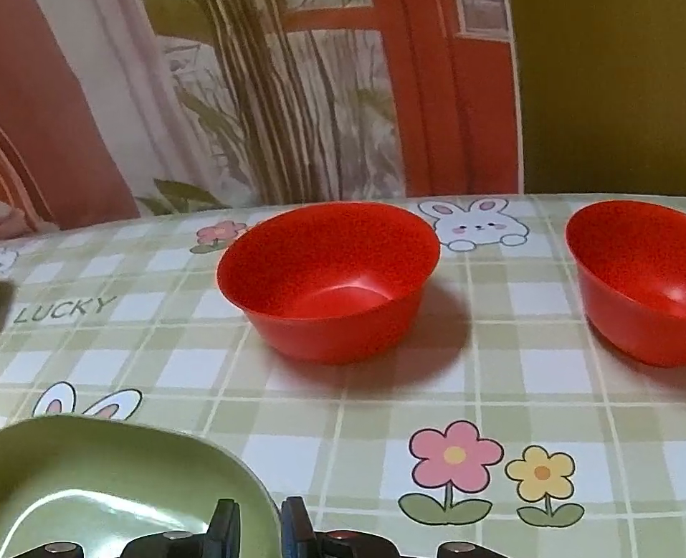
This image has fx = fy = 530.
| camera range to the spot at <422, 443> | 23.1 cm |
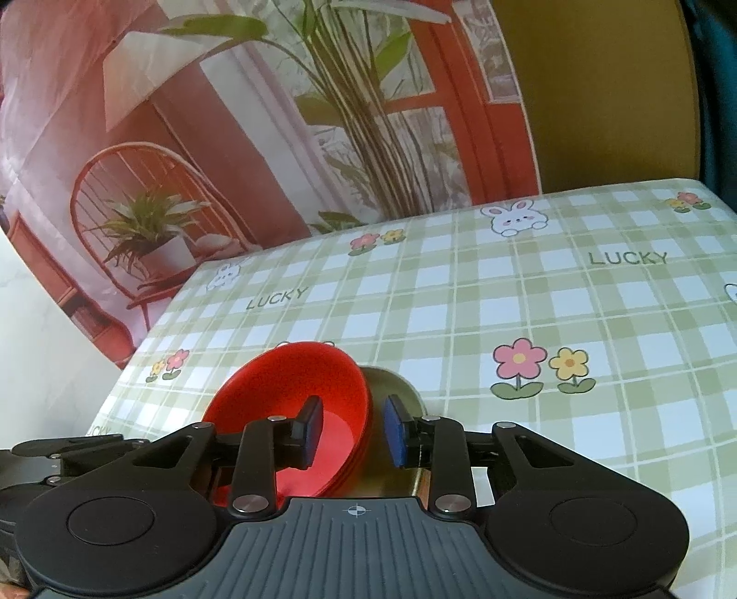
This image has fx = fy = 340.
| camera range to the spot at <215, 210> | 58.4 cm |
